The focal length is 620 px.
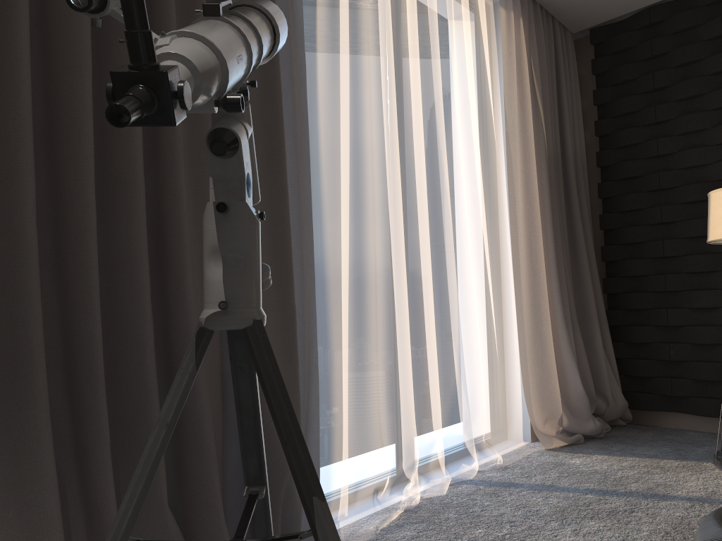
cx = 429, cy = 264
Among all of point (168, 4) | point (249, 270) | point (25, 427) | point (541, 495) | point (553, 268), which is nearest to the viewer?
point (249, 270)

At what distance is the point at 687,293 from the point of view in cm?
350

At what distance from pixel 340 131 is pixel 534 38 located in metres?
1.81

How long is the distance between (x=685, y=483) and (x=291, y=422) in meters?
2.14

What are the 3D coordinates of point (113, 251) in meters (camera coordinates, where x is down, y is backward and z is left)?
(-0.03, -1.42, 0.72)

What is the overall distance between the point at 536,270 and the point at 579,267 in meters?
0.50

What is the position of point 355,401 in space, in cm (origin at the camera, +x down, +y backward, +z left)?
(49, -223, 26)

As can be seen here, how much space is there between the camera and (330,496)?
204 centimetres

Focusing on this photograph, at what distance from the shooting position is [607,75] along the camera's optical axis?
3.89 m

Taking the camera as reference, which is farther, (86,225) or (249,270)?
(86,225)

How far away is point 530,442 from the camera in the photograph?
338 centimetres

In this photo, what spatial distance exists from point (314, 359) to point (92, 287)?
0.72 meters

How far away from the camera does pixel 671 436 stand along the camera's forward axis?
3.40 m

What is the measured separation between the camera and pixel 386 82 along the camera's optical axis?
93.9 inches

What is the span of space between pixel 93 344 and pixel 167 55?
0.84 metres

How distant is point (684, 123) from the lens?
3.53m

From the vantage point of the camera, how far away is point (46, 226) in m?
1.36

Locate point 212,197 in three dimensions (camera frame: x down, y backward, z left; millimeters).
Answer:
(-105, -978, 341)

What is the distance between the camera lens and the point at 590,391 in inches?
137

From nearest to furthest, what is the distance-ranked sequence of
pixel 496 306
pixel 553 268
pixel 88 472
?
pixel 88 472 < pixel 496 306 < pixel 553 268

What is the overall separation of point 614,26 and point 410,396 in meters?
2.80

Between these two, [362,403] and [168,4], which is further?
[362,403]
